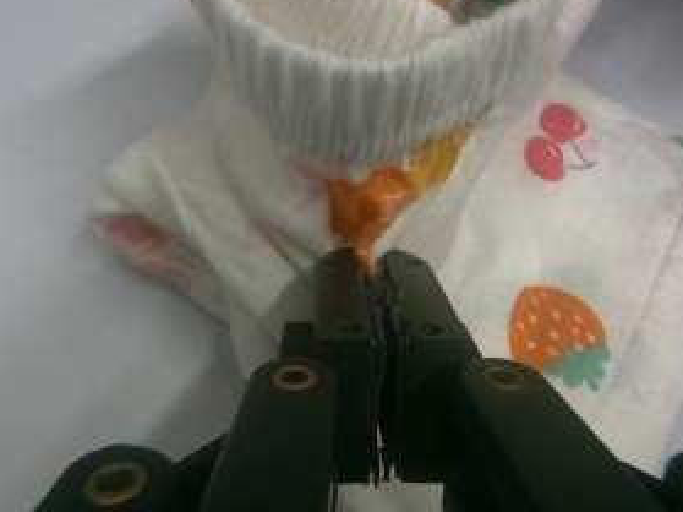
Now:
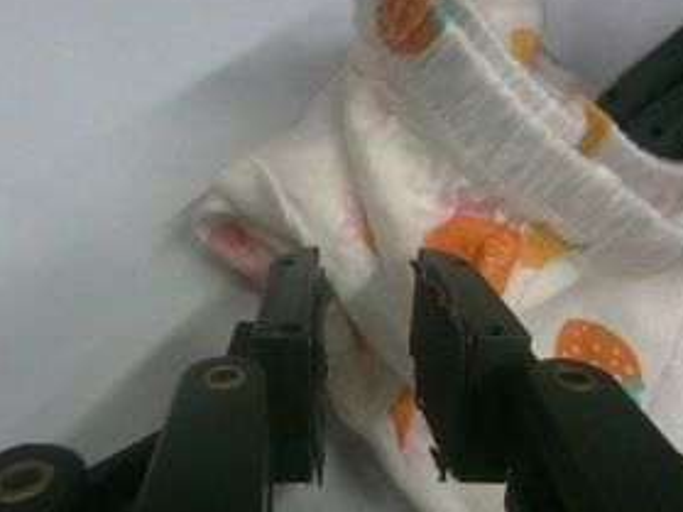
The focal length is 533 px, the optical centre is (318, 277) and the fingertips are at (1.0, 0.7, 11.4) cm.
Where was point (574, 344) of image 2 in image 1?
[531, 313]
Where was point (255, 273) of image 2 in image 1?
[159, 267]
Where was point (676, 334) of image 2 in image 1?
[648, 292]
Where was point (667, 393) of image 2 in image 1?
[636, 359]
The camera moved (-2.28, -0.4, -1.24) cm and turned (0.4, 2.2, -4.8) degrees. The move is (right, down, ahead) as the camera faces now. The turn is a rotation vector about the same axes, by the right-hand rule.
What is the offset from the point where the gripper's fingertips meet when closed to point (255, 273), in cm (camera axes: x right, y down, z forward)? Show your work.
Same point in image 1: (159, 267)
Lens distortion: small
Corrected for the turn = (159, 267) rotated by (-0.4, -2.2, 4.8) degrees = (138, 256)
Shift in x = 138 − 255 = -117 px
Pixels from centre = 138 − 318 = -180 px
Depth = (focal length × move right − pixels from centre × move ahead) ÷ shift = (533 × (-2.28) − (-180) × (-1.24)) ÷ (-117) = (-1215.24 − 223.2) ÷ (-117) = -1438.44 ÷ (-117) = 12.3 cm
Right of the camera = (x − centre x) × depth ÷ focal length = (255 − 318) × 12.3 ÷ 533 = -1.5 cm
Down from the camera = (y − centre y) × depth ÷ focal length = (273 − 277) × 12.3 ÷ 533 = -0.1 cm
Offset = (right, down, depth) − fingertips = (-1.5, -0.1, 12.3) − (1.0, 0.7, 11.4) = (-2.5, -0.8, 0.9) cm
Would closing now pinch that exact spot? maybe
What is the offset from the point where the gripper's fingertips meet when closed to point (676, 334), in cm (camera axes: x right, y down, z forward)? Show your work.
Same point in image 1: (648, 292)
Lens distortion: small
Corrected for the turn = (648, 292) rotated by (-0.4, -2.2, 4.8) degrees = (618, 321)
Shift in x = 618 − 676 = -58 px
Pixels from centre = 618 − 318 = 300 px
Depth = (focal length × move right − pixels from centre × move ahead) ÷ shift = (533 × (-2.28) − 300 × (-1.24)) ÷ (-58) = (-1215.24 − (-372)) ÷ (-58) = -843.24 ÷ (-58) = 14.5 cm
Right of the camera = (x − centre x) × depth ÷ focal length = (676 − 318) × 14.5 ÷ 533 = 9.7 cm
Down from the camera = (y − centre y) × depth ÷ focal length = (334 − 277) × 14.5 ÷ 533 = 1.6 cm
Offset = (right, down, depth) − fingertips = (9.7, 1.6, 14.5) − (1.0, 0.7, 11.4) = (8.7, 0.9, 3.1) cm
Would closing now pinch that exact spot? no
